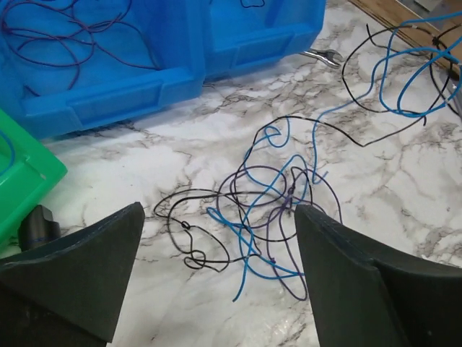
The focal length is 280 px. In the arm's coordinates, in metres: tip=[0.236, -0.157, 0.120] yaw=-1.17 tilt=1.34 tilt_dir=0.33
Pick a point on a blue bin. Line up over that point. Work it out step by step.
Blue bin: pixel (111, 92)
Going straight down, the gripper lands at: (191, 251)
Offset right in the image ≈ -0.077 m
Offset up in the image ≈ 0.105 m
Image right, in the arm's axes = (cos(yaw), sin(yaw)) = (cos(-1.17), sin(-1.17)) = (0.390, -0.921)
Image up, in the arm's axes = (-sin(yaw), cos(yaw)) = (0.921, 0.390)
Move = offset right * image right + offset up * image up = -0.077 * (0.390, -0.921) + 0.105 * (0.921, 0.390) = (0.067, 0.112) m
Target = tip + move = (0.236, -0.157) + (0.067, 0.112) = (0.303, -0.045) m
Distance to move = sqrt(0.067^2 + 0.112^2) = 0.131 m
Lined up already (within 0.02 m)? 0.131 >= 0.02, so no
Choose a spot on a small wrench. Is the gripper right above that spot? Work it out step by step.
Small wrench: pixel (329, 57)
Going straight down, the gripper lands at: (191, 251)
Offset right in the image ≈ 0.172 m
Offset up in the image ≈ 0.269 m
Image right, in the arm's axes = (cos(yaw), sin(yaw)) = (cos(-1.17), sin(-1.17)) = (0.390, -0.921)
Image up, in the arm's axes = (-sin(yaw), cos(yaw)) = (0.921, 0.390)
Move = offset right * image right + offset up * image up = 0.172 * (0.390, -0.921) + 0.269 * (0.921, 0.390) = (0.315, -0.054) m
Target = tip + move = (0.236, -0.157) + (0.315, -0.054) = (0.551, -0.211) m
Distance to move = sqrt(0.315^2 + (-0.054)^2) = 0.320 m
Lined up (within 0.02 m)? 0.320 >= 0.02, so no
